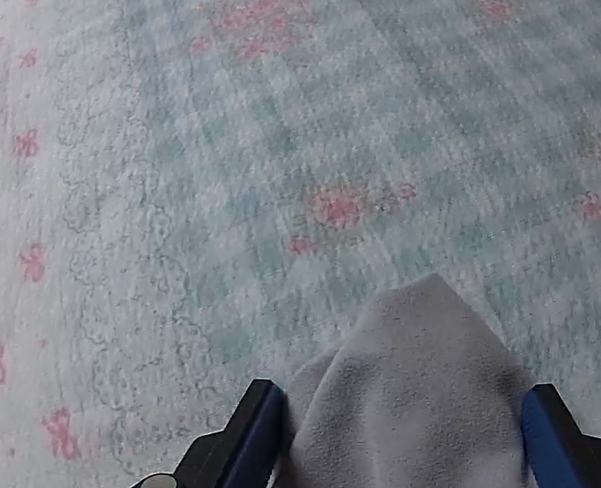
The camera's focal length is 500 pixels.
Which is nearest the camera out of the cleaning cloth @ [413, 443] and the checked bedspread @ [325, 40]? The cleaning cloth.
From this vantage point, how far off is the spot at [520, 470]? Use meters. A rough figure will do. About 0.10 m.
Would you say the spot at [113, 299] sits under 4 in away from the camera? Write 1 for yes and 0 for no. 0
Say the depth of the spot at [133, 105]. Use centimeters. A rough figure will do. About 18 cm.
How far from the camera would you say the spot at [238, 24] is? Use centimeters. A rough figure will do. About 19 cm.
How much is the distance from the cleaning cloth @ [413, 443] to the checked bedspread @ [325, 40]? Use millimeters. About 141 mm.
